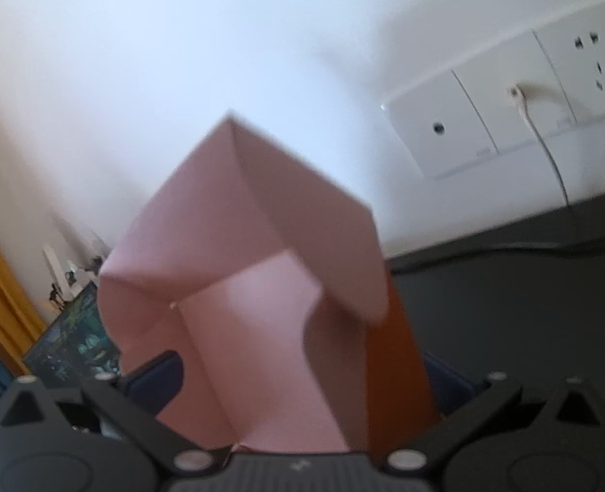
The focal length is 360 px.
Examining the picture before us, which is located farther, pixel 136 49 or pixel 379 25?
pixel 136 49

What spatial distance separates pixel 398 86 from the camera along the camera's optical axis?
31.4 cm

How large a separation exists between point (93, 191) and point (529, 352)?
906 mm

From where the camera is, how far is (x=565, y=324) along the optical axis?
0.19 m

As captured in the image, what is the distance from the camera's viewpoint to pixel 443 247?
1.185ft

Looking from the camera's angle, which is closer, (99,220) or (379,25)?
(379,25)

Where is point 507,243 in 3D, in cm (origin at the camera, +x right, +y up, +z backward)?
(18.8, 0.5, -29.3)

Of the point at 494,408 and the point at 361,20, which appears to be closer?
the point at 494,408

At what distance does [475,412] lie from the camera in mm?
68

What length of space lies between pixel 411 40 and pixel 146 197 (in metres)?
0.57

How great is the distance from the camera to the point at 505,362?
0.678ft

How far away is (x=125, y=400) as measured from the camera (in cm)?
7.2

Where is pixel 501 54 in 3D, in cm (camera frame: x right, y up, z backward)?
(16.7, 16.3, -23.9)

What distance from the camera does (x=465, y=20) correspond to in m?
0.24

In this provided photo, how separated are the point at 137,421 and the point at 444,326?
26.4cm

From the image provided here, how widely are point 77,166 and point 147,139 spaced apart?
34.5 cm

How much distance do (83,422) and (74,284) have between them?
117.8cm

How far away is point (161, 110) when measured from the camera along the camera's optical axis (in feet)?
1.61

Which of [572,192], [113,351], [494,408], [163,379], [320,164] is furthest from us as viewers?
[113,351]

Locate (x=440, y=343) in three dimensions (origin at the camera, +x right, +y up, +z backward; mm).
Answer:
(110, -77, -266)

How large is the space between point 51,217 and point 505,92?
1.38 m

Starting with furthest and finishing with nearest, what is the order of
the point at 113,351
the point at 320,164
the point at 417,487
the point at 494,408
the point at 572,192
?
the point at 113,351
the point at 320,164
the point at 572,192
the point at 494,408
the point at 417,487

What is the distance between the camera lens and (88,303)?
651mm
